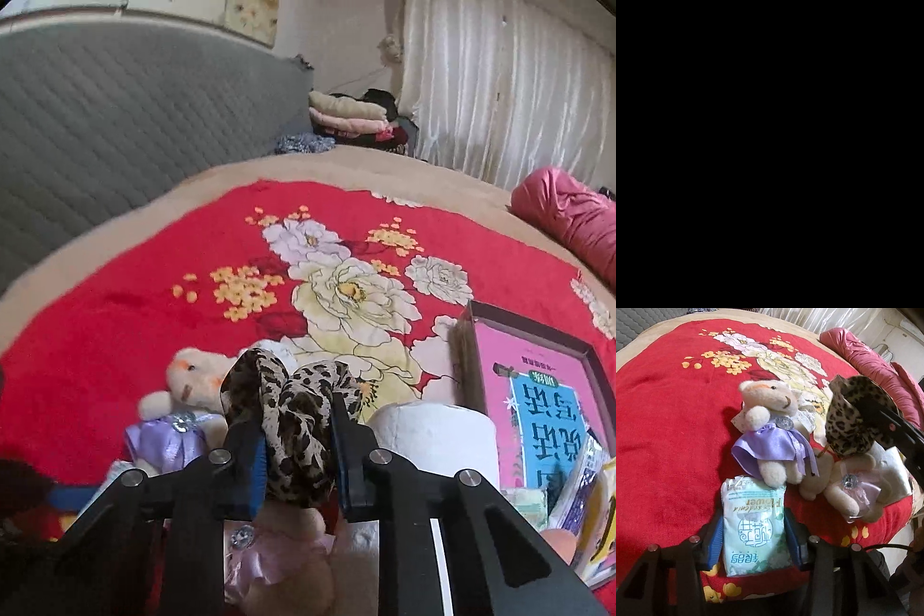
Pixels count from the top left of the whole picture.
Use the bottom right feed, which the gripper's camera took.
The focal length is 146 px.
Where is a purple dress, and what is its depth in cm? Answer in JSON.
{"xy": [773, 434], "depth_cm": 10.4}
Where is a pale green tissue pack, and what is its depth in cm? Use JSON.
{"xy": [754, 528], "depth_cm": 9.7}
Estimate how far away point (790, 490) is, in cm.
13.8
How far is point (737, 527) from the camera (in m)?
0.097
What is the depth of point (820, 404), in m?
0.209
